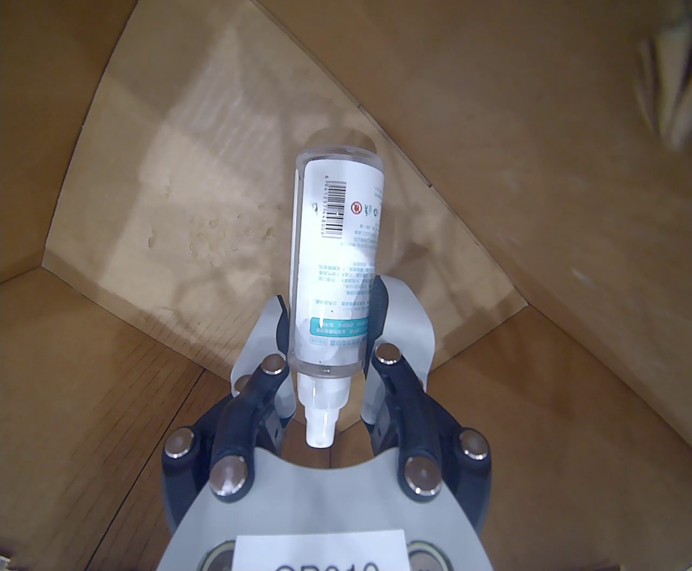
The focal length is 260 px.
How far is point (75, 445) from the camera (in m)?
0.129
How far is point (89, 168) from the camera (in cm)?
14.5
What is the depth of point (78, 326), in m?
0.174
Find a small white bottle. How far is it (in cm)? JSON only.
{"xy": [339, 183], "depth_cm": 9.3}
